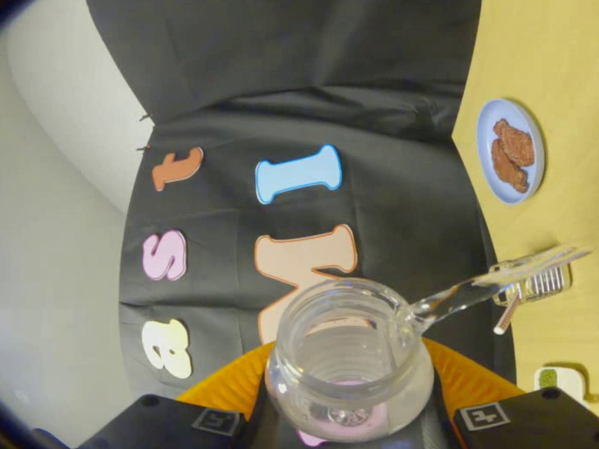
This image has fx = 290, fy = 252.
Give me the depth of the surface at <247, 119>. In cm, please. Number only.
118.7
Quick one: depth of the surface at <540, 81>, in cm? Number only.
25.2
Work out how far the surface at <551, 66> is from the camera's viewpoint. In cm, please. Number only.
21.2
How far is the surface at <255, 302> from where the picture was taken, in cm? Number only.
78.7
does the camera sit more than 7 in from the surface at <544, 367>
yes
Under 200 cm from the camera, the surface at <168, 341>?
yes
